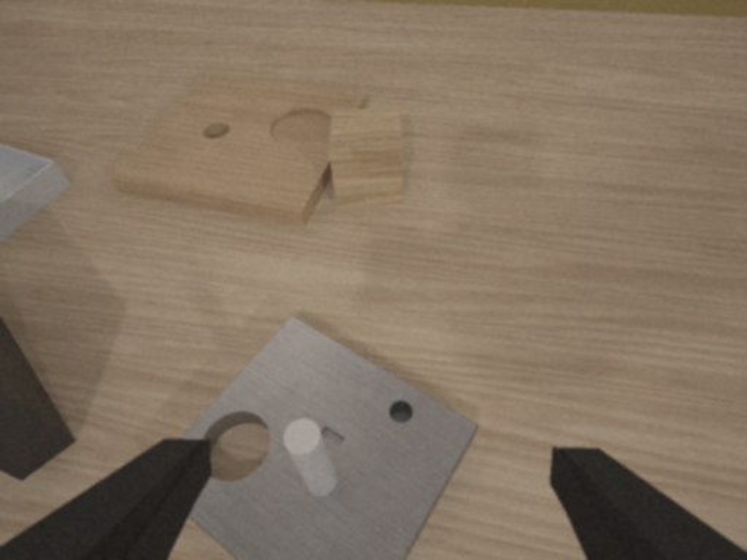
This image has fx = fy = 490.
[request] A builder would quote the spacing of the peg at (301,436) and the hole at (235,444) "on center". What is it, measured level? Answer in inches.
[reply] 1.8
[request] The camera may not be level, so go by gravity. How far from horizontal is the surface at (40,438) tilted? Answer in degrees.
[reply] 90
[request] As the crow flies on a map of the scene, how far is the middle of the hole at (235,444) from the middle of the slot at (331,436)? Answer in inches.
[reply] 1.9
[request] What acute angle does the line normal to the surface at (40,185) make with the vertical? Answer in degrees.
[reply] 89
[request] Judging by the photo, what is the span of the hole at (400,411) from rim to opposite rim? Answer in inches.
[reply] 0.5
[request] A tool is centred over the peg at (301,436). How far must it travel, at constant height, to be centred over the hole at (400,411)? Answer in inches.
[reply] 2.0
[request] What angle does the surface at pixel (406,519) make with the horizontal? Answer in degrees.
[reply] 0
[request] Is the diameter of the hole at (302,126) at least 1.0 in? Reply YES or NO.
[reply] YES
